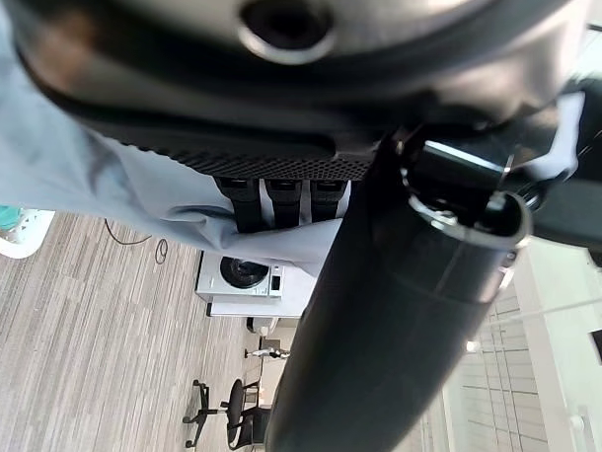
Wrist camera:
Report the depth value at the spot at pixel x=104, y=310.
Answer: 140.8 centimeters, roughly.
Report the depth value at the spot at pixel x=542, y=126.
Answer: 6.0 centimeters, roughly.
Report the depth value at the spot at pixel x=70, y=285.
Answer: 119.9 centimeters, roughly.
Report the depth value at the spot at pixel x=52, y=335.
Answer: 110.6 centimeters, roughly.
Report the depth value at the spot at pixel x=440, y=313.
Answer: 6.1 centimeters, roughly.
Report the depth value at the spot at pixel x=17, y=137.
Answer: 16.4 centimeters, roughly.
